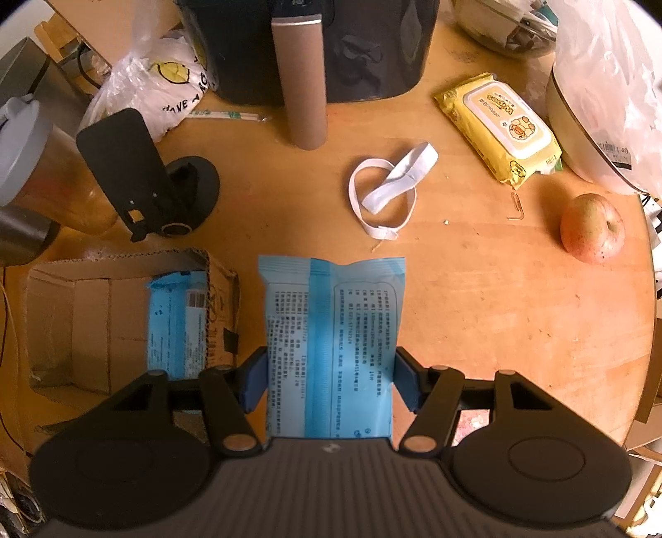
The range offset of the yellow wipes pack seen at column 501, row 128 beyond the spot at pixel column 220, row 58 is 1.4 inches.
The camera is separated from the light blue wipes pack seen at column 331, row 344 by 4.8 inches.
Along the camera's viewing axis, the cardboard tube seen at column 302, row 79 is 6.8 inches out.
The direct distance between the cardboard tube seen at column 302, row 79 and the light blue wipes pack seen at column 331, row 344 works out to 6.8 inches.
